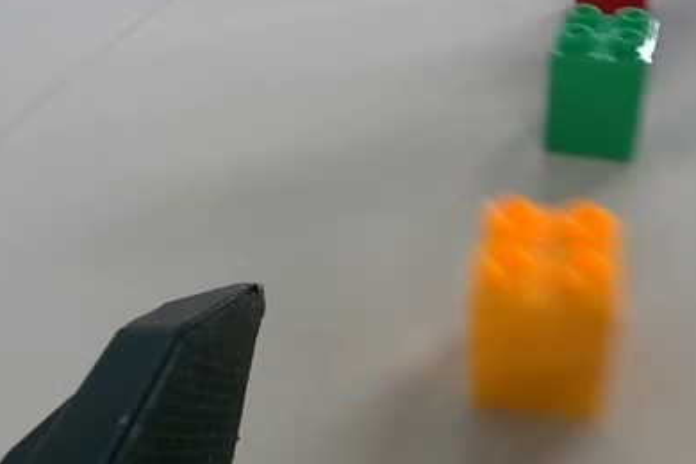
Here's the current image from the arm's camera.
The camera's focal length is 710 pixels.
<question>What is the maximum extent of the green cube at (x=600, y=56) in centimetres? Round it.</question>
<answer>5</answer>
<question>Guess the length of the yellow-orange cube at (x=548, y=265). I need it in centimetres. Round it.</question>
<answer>5</answer>
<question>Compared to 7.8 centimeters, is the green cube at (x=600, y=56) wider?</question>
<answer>no</answer>
